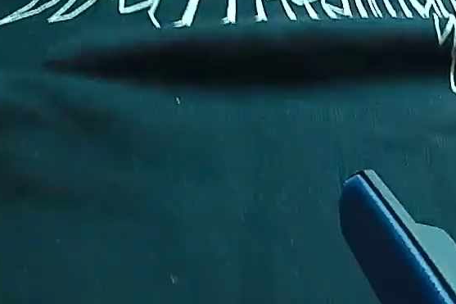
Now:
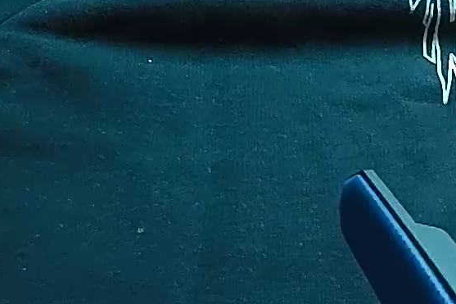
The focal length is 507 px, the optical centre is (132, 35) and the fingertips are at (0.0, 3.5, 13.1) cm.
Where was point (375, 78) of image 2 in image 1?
[404, 115]
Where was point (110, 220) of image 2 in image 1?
[144, 269]
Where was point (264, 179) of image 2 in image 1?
[296, 226]
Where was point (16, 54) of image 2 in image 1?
[42, 96]
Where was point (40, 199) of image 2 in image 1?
[71, 248]
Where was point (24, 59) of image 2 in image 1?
[49, 101]
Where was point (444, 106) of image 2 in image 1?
out of view
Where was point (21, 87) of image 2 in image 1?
[48, 130]
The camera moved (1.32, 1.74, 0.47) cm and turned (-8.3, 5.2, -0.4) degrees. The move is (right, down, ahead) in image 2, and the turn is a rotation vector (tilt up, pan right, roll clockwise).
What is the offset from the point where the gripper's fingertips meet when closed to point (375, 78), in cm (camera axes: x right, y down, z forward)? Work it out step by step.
Match in image 1: (404, 115)
Lens distortion: too large to triangulate
Estimated depth ~ 23.7 cm
Right of the camera ~ 12.4 cm
Down from the camera ~ 2.2 cm
Offset = (right, down, depth) - fingertips = (12.4, 2.2, 23.7) - (0.0, 3.5, 13.1) = (12.4, -1.3, 10.6) cm
Would closing now pinch that exact spot? no
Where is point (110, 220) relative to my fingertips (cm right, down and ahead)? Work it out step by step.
Match in image 1: (144, 269)
Lens distortion: too large to triangulate
Estimated depth ~ 19.1 cm
Right of the camera ~ -0.9 cm
Down from the camera ~ 7.3 cm
Offset = (right, down, depth) - fingertips = (-0.9, 7.3, 19.1) - (0.0, 3.5, 13.1) = (-0.9, 3.8, 6.0) cm
Would closing now pinch that exact spot? no
